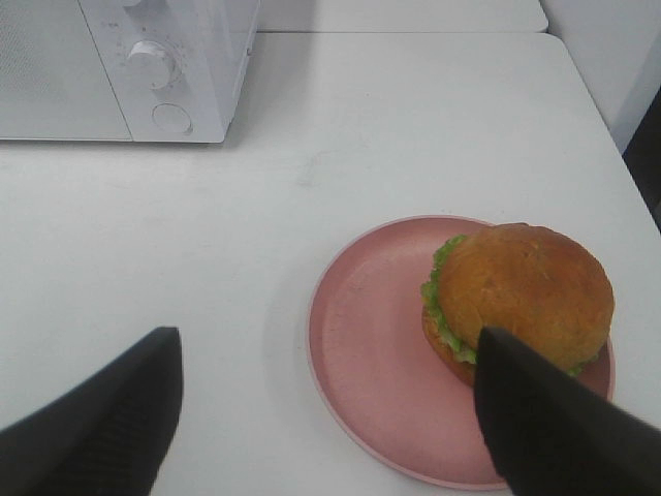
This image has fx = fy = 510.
Operator: Work out how far left or right the round pink plate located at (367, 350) is from the claw. Give it in inches. Answer in JSON. Count right as positive.
Robot: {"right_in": 1.2}
Operator: Give me the side offset to the burger, measured from the fingertips. Give it in inches. Answer in JSON. Use signs: + is right.
Robot: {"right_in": 4.5}
Operator: Along the approach direction, how far is the round pink plate past the fingertips, in inches? Answer in JSON.
Robot: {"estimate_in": 8.6}
Operator: Along the gripper's pointing direction, how far is the fingertip plane from the burger, in inches? Answer in JSON.
Robot: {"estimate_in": 6.4}
